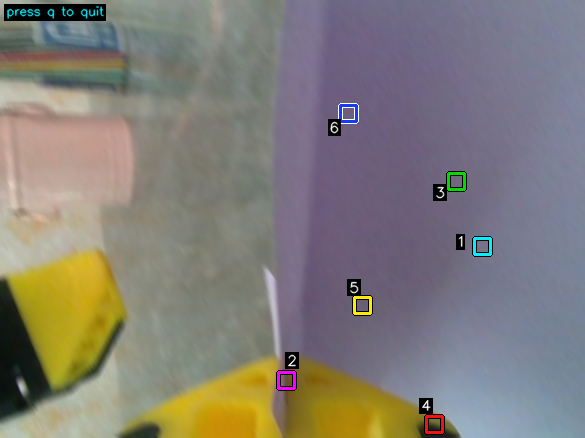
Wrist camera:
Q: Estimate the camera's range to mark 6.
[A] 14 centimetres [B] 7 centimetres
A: [A]
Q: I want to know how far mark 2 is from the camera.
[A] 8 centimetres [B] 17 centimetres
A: [A]
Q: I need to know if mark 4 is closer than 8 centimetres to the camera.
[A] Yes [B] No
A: [A]
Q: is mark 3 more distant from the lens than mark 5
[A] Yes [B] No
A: [B]
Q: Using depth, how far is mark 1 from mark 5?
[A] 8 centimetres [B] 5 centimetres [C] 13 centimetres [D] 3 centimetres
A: [B]
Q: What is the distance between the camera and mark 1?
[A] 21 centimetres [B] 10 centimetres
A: [B]
